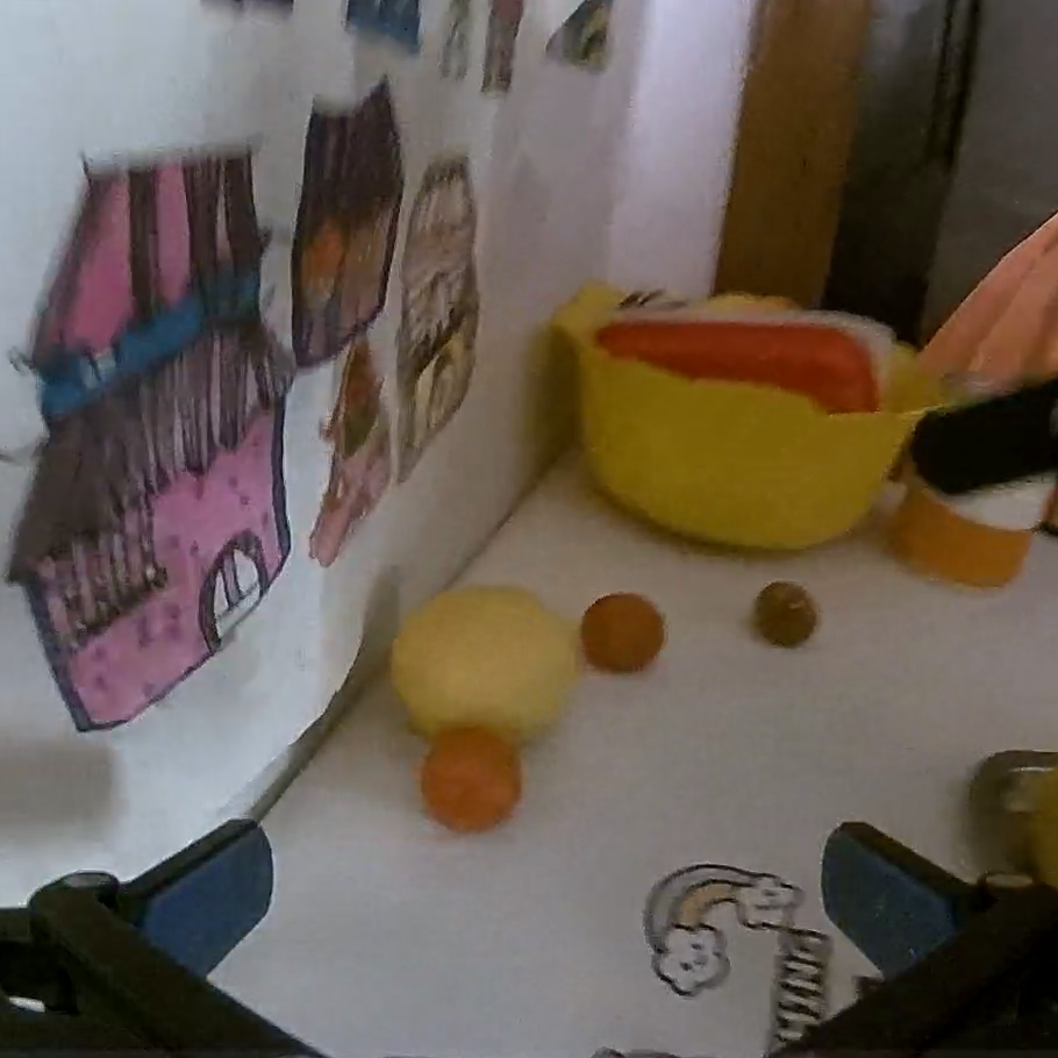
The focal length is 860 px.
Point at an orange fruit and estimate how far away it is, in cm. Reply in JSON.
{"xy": [471, 778], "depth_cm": 25.4}
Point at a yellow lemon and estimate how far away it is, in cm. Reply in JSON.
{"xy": [485, 677], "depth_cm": 26.8}
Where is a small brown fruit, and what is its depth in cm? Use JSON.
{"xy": [783, 613], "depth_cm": 36.8}
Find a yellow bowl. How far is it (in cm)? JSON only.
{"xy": [724, 464], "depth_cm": 39.0}
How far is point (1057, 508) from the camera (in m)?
0.796
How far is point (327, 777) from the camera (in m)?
0.273
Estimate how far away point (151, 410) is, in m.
0.148
